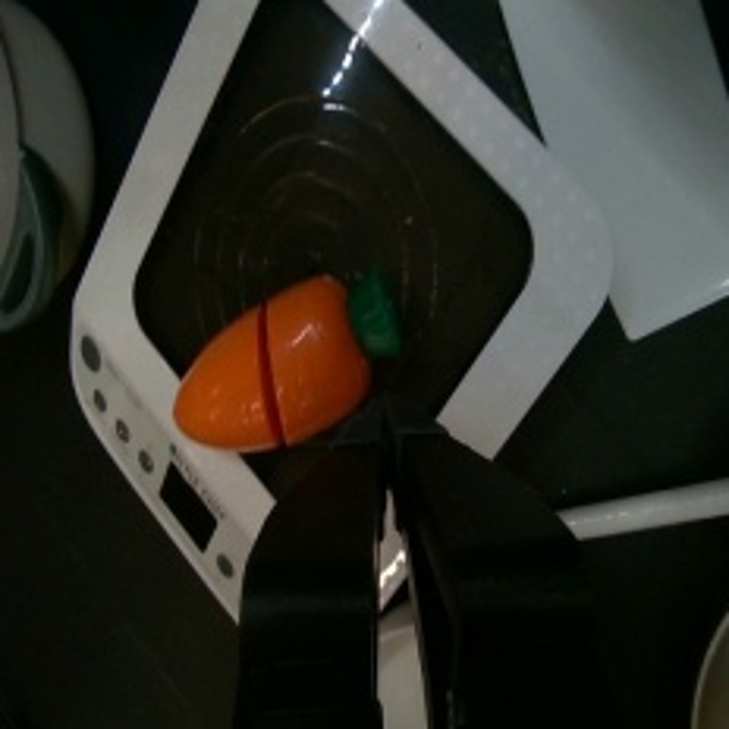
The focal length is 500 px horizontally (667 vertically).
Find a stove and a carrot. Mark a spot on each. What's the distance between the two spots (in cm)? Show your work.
Stove: at (180, 177), depth: about 18.6 cm
Carrot: at (281, 372), depth: about 16.3 cm
Offset in the image plane: about 6.9 cm
Depth offset = 18.6 - 16.3 = 2.3 cm
Total distance = sqrt(offset in the image plane^2 + depth offset^2) = sqrt(6.9^2 + 2.3^2) = 7.3 cm
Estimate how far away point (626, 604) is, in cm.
17.7
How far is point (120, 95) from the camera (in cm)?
22.7
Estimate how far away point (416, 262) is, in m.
0.165
